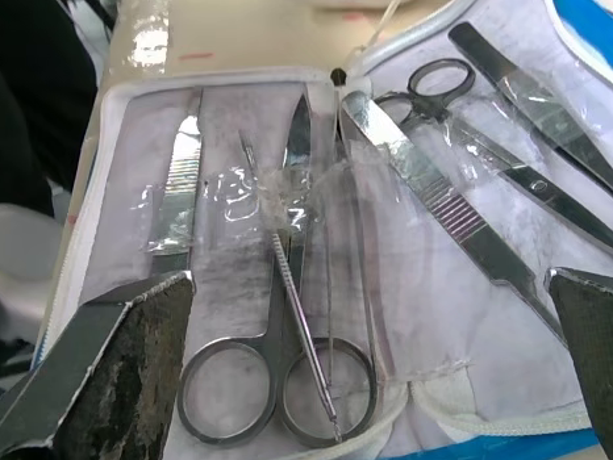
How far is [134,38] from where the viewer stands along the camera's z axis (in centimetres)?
26.2

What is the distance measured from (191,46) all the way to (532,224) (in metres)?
0.18

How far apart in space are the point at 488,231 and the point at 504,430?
0.05 m

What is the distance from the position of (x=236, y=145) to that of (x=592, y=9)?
139 millimetres

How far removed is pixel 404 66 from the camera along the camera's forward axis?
0.647 feet

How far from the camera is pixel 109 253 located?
15.2cm

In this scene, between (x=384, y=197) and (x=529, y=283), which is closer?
(x=529, y=283)

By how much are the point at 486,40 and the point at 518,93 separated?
0.125 ft

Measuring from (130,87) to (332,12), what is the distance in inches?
4.09

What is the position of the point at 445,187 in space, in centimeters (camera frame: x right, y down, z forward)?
(4.0, -1.2, 14.8)

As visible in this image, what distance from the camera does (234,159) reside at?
17.5 centimetres

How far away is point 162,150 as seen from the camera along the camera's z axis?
7.18 inches

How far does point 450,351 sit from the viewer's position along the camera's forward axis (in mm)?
115

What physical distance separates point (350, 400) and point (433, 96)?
0.371ft

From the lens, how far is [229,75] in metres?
0.22

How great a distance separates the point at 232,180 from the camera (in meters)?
0.17

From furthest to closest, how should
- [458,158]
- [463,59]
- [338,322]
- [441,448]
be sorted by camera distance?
[463,59] → [458,158] → [338,322] → [441,448]

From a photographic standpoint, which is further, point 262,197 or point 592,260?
point 262,197

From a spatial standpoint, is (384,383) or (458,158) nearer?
(384,383)

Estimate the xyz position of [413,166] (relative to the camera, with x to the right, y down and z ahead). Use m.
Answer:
(0.033, -0.019, 0.157)

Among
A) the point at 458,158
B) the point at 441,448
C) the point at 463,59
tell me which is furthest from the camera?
the point at 463,59

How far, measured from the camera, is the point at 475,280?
12.6cm

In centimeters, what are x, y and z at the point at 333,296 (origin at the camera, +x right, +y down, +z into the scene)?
(0.7, 1.7, 13.0)
